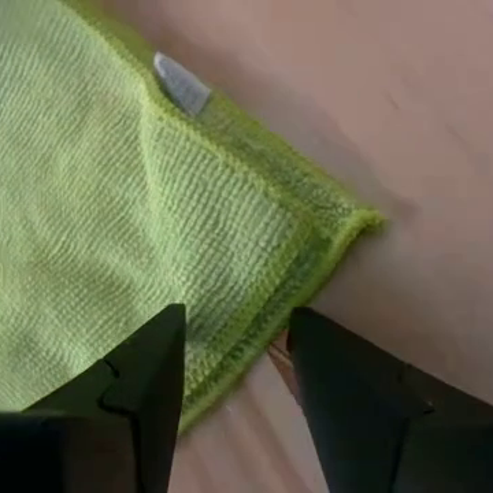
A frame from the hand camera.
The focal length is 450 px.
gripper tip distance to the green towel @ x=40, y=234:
6.9 cm
